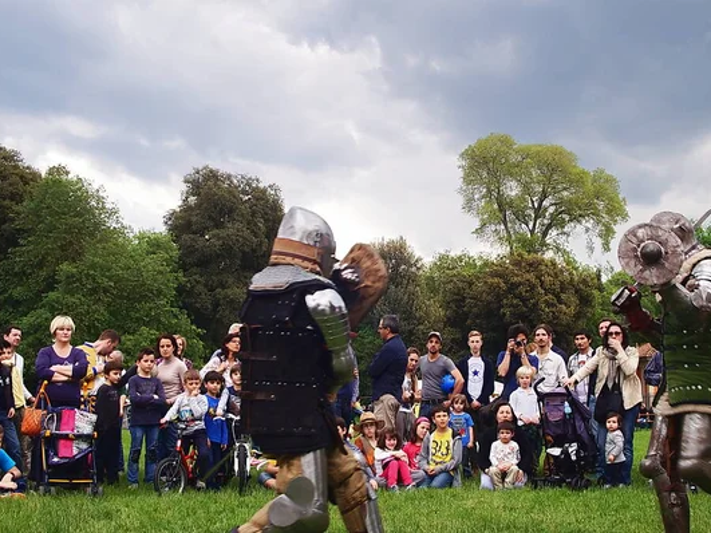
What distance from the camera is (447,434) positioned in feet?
35.5

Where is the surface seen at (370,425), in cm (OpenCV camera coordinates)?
(18, 192, 1083)

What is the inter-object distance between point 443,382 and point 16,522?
6.54m

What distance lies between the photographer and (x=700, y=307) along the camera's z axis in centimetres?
522

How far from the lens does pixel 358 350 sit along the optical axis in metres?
45.1

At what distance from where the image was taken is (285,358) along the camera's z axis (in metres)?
4.77

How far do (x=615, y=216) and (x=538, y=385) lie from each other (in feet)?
150

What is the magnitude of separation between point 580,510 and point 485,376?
4.41 meters

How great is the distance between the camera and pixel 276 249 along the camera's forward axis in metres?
5.06

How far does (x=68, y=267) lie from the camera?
1490 inches

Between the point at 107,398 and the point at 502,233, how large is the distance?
146 ft

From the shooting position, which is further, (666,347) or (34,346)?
(34,346)

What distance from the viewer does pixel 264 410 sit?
15.6 ft

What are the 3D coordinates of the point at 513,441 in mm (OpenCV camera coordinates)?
(1929, 2133, 10909)

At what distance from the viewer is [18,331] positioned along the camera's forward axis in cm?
1133

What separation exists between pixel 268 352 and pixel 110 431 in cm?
651

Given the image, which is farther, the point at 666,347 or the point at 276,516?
the point at 666,347

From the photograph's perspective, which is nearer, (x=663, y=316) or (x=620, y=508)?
(x=663, y=316)

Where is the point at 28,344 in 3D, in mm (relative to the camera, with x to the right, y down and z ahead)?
(-12965, 3109, 35679)

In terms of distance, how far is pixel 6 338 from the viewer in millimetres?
10868

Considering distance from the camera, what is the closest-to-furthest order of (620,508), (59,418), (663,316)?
(663,316) < (620,508) < (59,418)

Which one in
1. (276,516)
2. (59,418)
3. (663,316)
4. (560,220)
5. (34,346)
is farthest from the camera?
(560,220)

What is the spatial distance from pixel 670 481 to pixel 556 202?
161 ft
